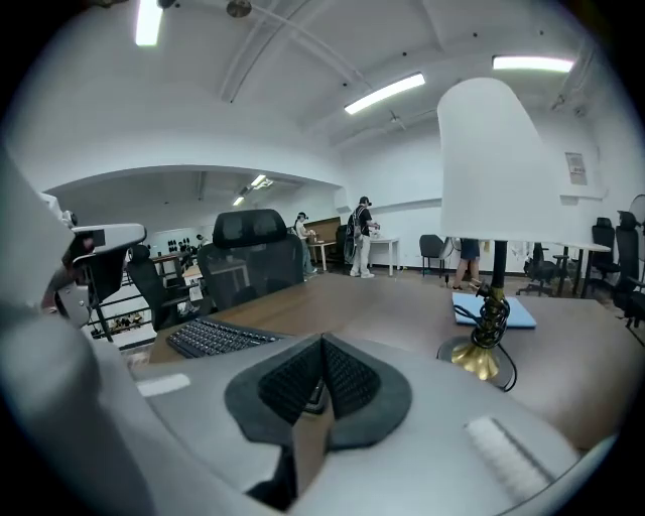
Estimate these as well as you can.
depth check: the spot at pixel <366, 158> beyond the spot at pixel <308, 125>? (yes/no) Yes.
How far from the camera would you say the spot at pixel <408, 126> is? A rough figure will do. ~2.4 m.
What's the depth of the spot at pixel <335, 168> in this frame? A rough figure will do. ~3.5 m.
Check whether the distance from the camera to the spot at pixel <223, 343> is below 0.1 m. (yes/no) No.
